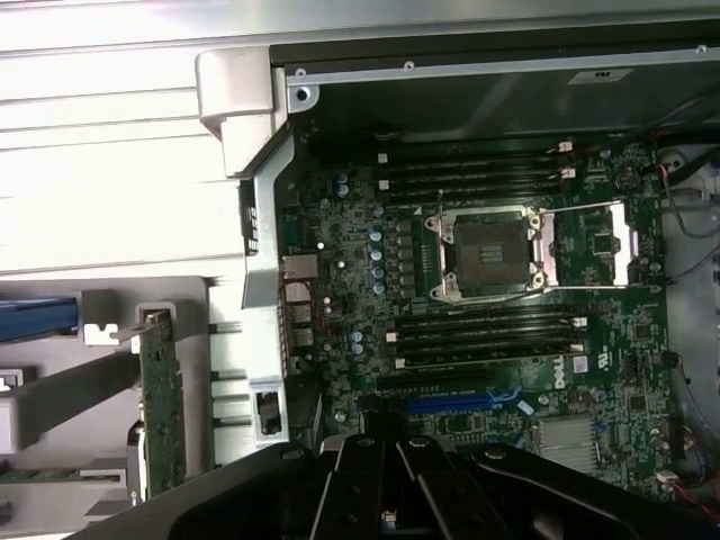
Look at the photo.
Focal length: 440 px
Query: Find the motherboard. Give the pixel, then the depth in inches.
Result: column 371, row 281, 13.9 inches
Query: Answer this for the image: the bare CPU socket closer to the camera than the surface at column 232, row 123?
Result: no
Query: What's the range from the camera to the surface at column 218, row 350? Answer in a sentence.
Result: From the viewpoint of this photo, the surface at column 218, row 350 is 14.7 inches away.
Query: Not the pixel distance, the real one: how far is the surface at column 255, row 298 from the surface at column 419, row 332? Answer in a sentence.
Result: Between the surface at column 255, row 298 and the surface at column 419, row 332, the distance is 7.0 inches.
